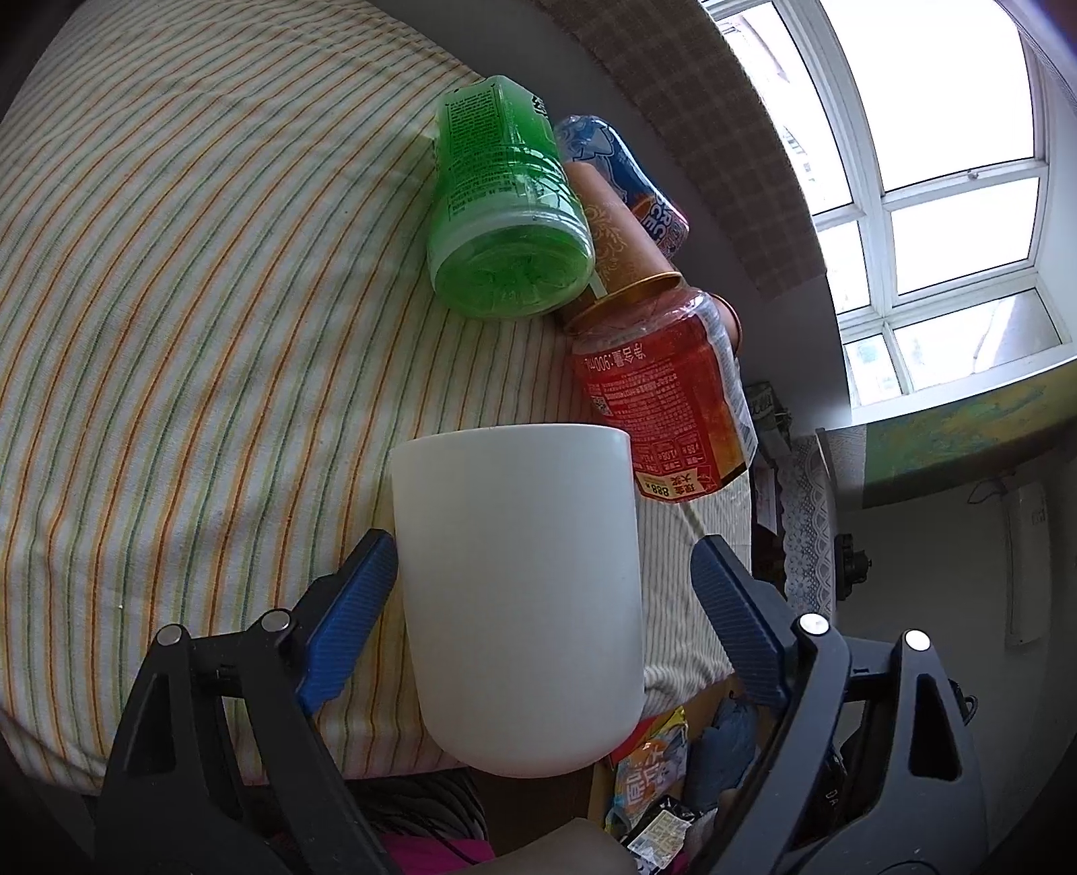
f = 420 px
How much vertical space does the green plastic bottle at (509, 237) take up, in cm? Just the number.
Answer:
6
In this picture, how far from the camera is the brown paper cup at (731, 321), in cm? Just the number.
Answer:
30
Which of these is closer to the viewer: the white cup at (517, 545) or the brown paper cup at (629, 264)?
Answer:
white cup
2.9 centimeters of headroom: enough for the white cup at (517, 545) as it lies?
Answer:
No.
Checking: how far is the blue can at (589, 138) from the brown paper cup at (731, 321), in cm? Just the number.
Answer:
18
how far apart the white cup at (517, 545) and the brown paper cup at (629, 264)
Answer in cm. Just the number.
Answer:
15
